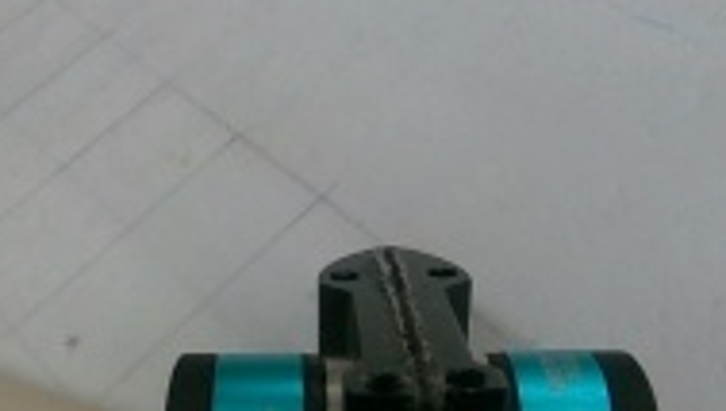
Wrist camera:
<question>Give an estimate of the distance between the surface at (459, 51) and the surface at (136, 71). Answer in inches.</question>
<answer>Around 2 inches, point to point.</answer>
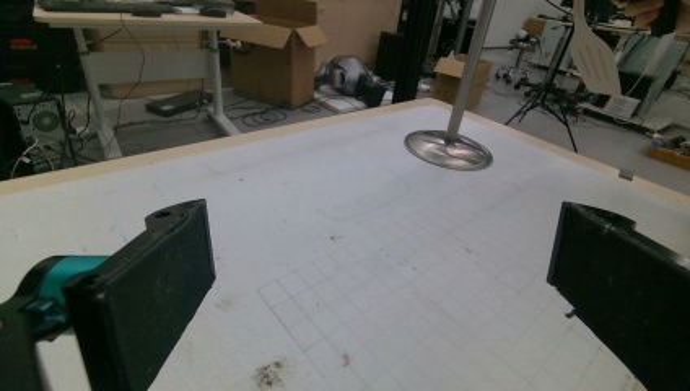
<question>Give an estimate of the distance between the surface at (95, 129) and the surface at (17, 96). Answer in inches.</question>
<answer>Around 19 inches, point to point.</answer>
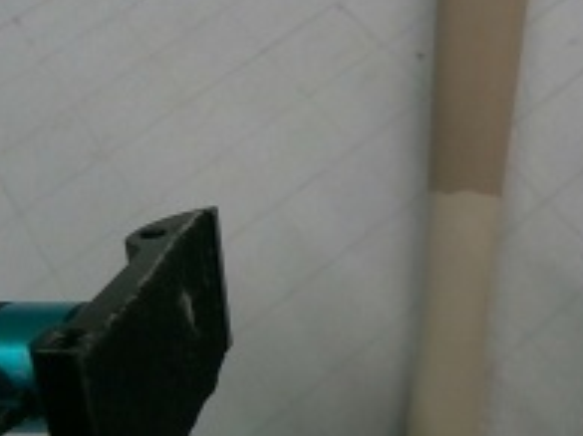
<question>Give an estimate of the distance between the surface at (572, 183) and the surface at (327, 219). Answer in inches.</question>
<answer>Around 2 inches, point to point.</answer>
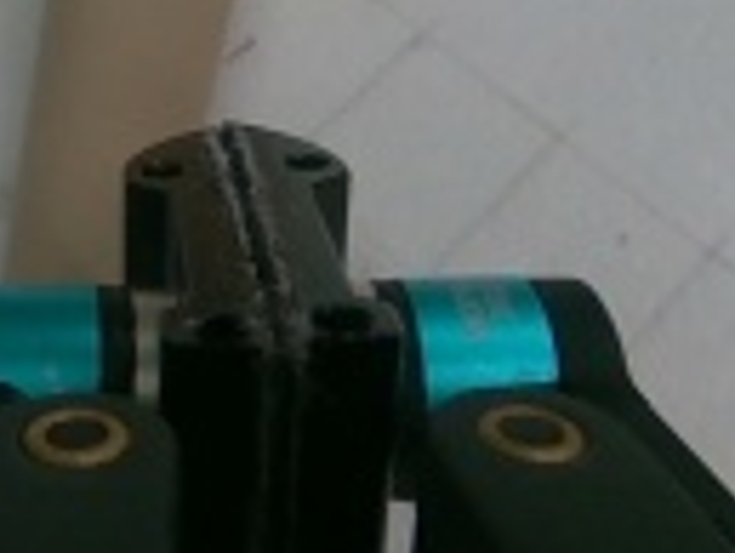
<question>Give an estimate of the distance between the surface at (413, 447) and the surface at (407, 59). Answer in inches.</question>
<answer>Around 3 inches, point to point.</answer>
